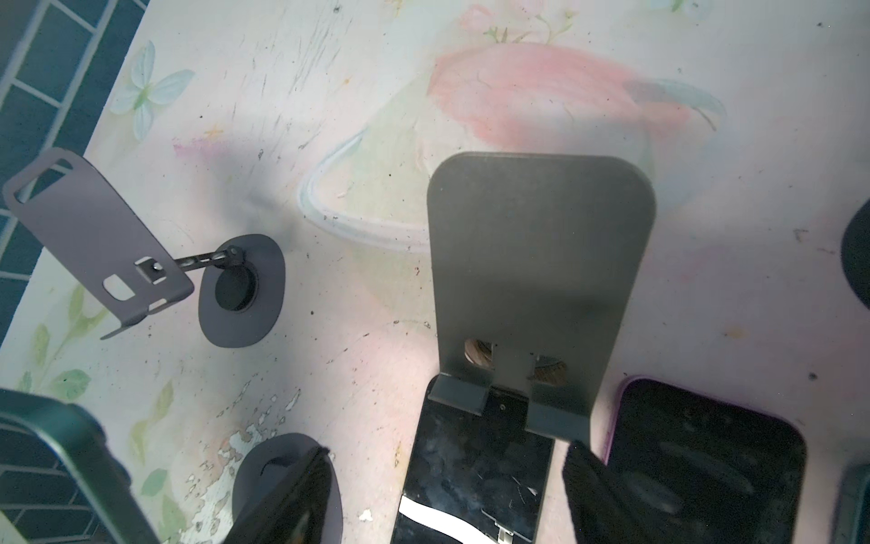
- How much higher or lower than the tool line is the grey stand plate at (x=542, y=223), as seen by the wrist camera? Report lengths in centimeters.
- About 6.0cm up.
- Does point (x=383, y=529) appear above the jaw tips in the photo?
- No.
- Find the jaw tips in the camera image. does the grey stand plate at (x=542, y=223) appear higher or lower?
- The grey stand plate at (x=542, y=223) is higher in the camera image.
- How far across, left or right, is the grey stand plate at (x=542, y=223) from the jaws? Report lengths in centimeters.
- It's 3.2cm right.
